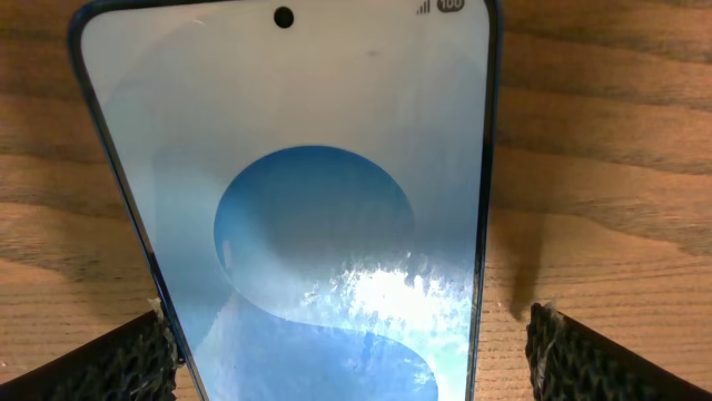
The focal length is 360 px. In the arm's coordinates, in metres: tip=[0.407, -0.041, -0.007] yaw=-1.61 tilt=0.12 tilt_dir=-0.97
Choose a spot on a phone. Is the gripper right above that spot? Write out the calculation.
Phone: at (293, 113)
Where the gripper would land: (354, 326)
Offset right in the image ~ -0.013 m
Offset up in the image ~ 0.056 m
Image right, in the arm's axes = (cos(yaw), sin(yaw)) = (cos(-1.61), sin(-1.61)) = (-0.039, -0.999)
Image up, in the arm's axes = (-sin(yaw), cos(yaw)) = (0.999, -0.039)
Move = offset right * image right + offset up * image up = -0.013 * (-0.039, -0.999) + 0.056 * (0.999, -0.039) = (0.056, 0.011) m
Goal = tip + move = (0.407, -0.041) + (0.056, 0.011) = (0.463, -0.030) m
Distance to move = sqrt(0.056**2 + 0.011**2) = 0.057 m
Lined up (within 0.02 m)? 0.057 >= 0.02, so no
